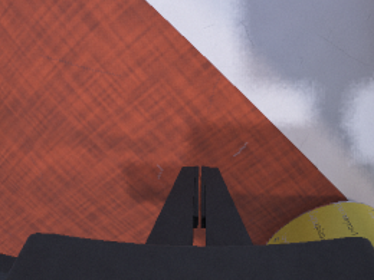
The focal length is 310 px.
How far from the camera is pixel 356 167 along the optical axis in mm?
121

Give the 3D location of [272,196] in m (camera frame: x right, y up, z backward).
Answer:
(0.036, -0.025, -0.129)

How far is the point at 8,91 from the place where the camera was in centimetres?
11.3

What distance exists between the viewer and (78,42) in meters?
0.103

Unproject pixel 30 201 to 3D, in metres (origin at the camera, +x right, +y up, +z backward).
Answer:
(-0.076, -0.032, -0.139)

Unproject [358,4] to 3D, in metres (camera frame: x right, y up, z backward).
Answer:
(0.060, 0.046, -0.090)

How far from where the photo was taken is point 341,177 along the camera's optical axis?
12.3cm

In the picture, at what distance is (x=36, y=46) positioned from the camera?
0.104m

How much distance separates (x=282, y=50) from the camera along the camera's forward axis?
0.328 feet

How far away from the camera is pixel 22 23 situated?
0.328 ft

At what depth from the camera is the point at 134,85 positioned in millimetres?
109

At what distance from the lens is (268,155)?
12.0cm
